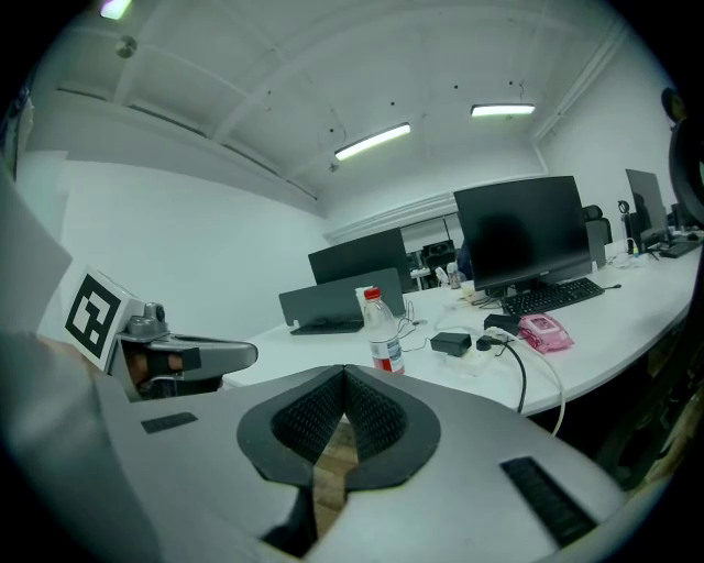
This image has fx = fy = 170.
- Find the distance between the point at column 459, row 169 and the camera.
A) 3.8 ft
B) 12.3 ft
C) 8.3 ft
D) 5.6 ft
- C
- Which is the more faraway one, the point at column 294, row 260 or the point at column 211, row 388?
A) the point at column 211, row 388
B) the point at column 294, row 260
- B
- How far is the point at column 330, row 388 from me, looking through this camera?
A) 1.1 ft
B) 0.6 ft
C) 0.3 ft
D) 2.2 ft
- C
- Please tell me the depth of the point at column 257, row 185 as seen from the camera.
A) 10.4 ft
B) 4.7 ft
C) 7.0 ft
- C
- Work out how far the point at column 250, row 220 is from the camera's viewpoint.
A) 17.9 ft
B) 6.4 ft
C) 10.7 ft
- B
